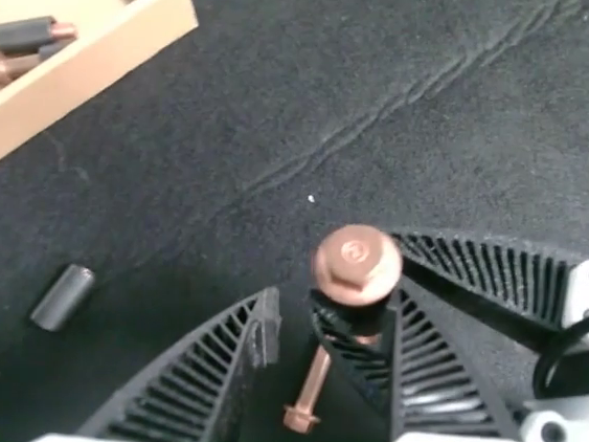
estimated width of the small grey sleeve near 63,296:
17 mm
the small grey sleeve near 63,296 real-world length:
41 mm
